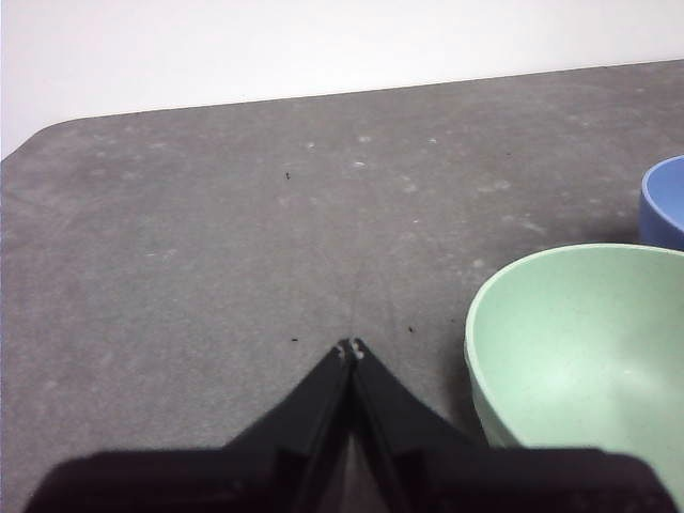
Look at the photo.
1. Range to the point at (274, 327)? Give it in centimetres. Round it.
Roughly 32 cm from the viewpoint.
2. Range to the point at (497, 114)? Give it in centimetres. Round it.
Roughly 63 cm from the viewpoint.
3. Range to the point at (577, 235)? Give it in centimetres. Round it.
Roughly 39 cm from the viewpoint.
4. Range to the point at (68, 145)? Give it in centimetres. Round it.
Roughly 63 cm from the viewpoint.
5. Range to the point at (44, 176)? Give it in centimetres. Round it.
Roughly 55 cm from the viewpoint.
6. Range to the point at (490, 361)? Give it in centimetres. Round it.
Roughly 21 cm from the viewpoint.
